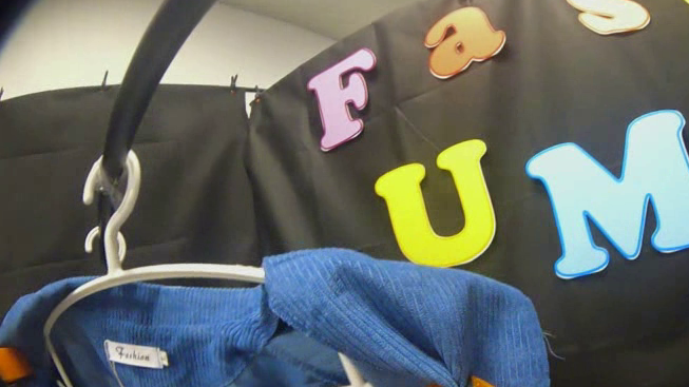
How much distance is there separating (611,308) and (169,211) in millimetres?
1318

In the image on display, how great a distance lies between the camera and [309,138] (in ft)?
3.725

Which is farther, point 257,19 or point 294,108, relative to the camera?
point 257,19

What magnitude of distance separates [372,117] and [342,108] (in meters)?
0.131

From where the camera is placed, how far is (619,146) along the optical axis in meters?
0.488

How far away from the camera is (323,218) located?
1.035m

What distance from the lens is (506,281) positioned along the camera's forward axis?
624mm

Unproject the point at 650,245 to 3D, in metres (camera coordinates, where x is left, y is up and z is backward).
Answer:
(-0.537, -0.096, -0.413)

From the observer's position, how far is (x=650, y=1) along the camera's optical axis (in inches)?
16.69

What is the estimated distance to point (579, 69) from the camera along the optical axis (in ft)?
1.843

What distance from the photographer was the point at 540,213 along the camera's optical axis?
1.955ft

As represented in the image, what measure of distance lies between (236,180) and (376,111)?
2.055ft

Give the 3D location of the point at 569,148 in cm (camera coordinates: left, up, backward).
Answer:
(-43.8, 11.6, -56.3)

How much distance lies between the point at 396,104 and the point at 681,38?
0.770 meters

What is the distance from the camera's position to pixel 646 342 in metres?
0.370

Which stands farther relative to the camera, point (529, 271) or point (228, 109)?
point (228, 109)

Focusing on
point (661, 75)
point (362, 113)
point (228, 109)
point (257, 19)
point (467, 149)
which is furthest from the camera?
point (257, 19)
